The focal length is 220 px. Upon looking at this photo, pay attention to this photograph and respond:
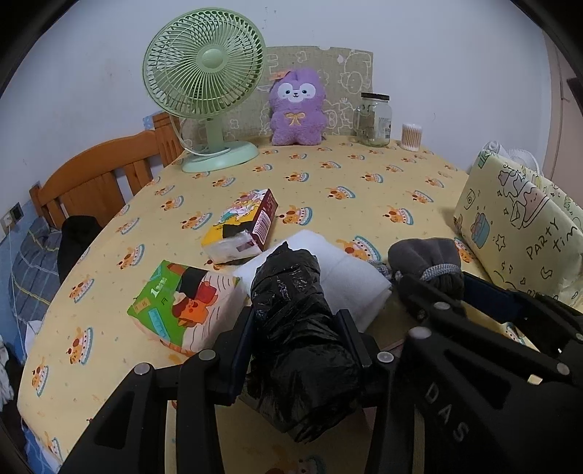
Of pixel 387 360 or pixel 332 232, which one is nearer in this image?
pixel 387 360

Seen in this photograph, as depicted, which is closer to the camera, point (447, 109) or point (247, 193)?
point (247, 193)

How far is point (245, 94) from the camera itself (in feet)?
1.074

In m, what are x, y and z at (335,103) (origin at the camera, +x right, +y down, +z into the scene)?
(0.117, -0.424, 0.518)

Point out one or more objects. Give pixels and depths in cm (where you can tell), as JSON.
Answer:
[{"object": "table", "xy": [328, 182], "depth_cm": 30.6}, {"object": "white folded cloth", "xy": [346, 277], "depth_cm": 13.3}, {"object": "green tissue pack", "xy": [182, 303], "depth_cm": 12.5}, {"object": "yellow tissue pack", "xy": [244, 226], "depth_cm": 16.8}, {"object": "wooden chair", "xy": [95, 179]}, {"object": "green fan", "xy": [204, 88], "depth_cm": 26.1}]

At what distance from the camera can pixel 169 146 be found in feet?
1.724

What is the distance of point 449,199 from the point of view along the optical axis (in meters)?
0.272

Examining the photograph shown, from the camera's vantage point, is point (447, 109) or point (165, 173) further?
point (447, 109)

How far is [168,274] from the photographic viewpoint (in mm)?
140

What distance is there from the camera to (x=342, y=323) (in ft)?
0.298

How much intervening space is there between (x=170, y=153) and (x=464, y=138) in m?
0.983

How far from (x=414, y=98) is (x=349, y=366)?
0.753m

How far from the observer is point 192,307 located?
123 millimetres

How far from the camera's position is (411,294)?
0.112 m

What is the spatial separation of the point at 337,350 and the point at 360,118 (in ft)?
1.810

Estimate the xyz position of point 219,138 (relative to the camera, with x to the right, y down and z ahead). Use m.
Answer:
(-0.158, -0.248, 0.412)

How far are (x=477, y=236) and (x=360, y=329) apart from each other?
0.161 m

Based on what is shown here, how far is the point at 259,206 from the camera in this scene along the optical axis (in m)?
0.187
